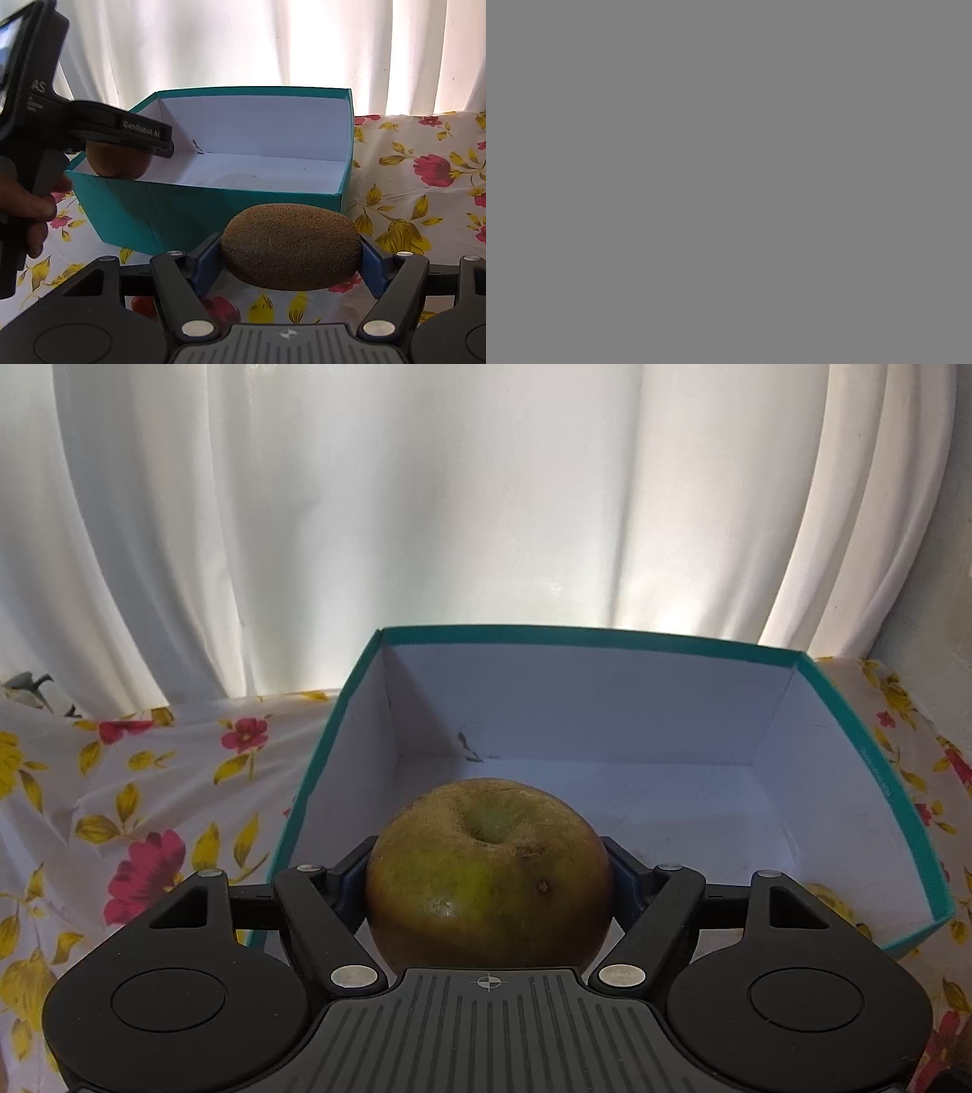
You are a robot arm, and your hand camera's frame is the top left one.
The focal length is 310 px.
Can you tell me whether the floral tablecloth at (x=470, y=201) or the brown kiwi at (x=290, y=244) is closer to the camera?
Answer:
The brown kiwi
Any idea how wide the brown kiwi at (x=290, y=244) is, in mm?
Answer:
36 millimeters
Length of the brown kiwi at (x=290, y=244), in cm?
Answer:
6 centimeters
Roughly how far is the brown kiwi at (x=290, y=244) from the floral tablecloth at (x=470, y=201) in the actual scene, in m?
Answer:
0.32 meters
